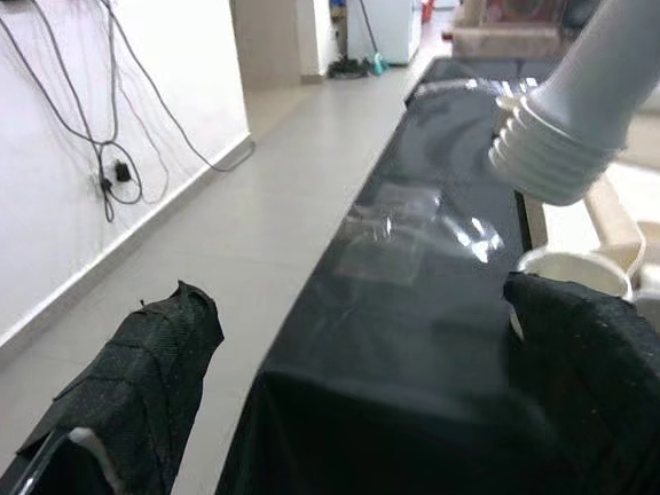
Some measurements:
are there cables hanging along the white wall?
yes, there are

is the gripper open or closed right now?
it's open

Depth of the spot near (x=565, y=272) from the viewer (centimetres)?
It's about 20.2 centimeters away.

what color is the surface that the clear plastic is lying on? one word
black

